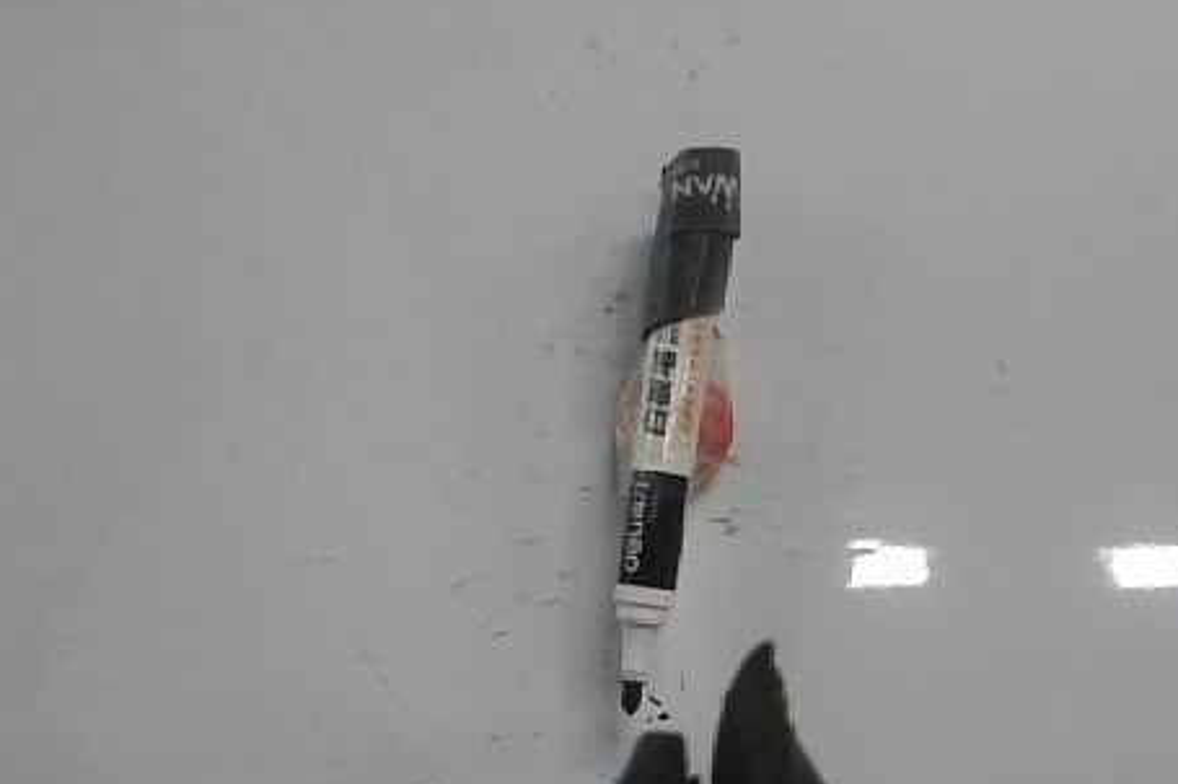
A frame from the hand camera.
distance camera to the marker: 31 centimeters
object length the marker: 14 centimeters
